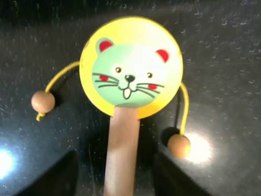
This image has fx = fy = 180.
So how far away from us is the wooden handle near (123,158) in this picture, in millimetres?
79 millimetres.

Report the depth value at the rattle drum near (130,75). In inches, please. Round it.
3 inches.

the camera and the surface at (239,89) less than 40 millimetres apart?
No.

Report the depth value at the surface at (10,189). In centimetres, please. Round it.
10 centimetres.

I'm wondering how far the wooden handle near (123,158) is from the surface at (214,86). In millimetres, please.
60 millimetres.

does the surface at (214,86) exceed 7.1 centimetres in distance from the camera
Yes.

